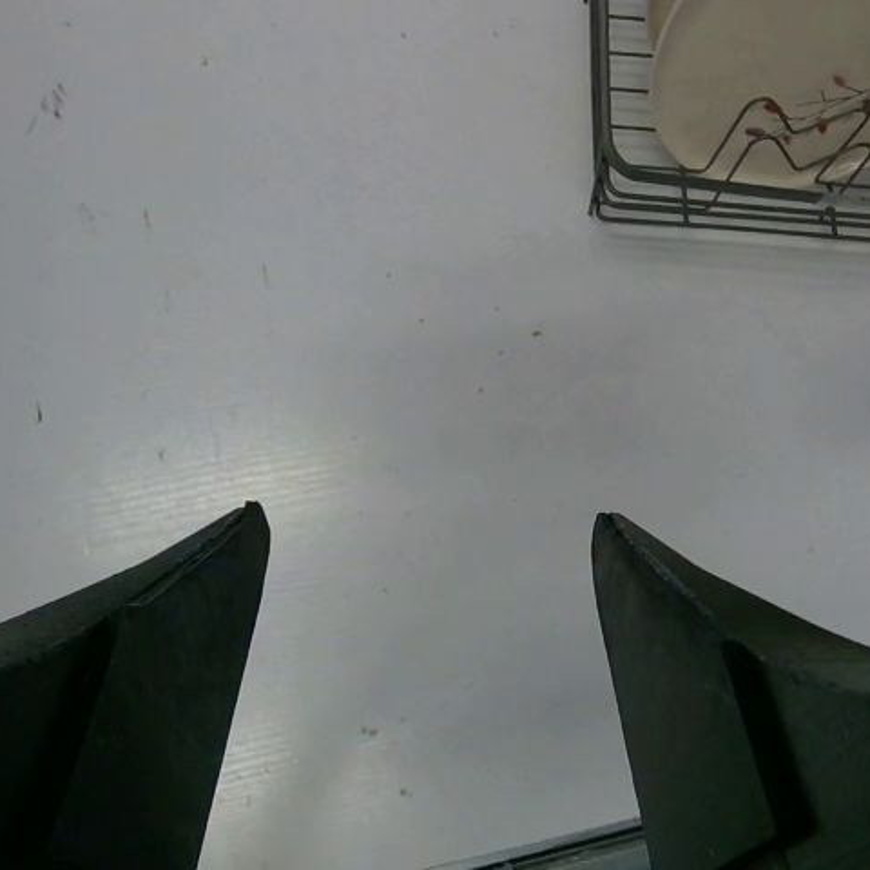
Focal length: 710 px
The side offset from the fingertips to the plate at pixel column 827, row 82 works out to 23.1 centimetres right.
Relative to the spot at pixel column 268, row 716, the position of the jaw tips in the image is higher.
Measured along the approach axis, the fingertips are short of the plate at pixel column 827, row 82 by 36.9 centimetres.
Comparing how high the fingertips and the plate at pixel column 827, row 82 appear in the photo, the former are lower.
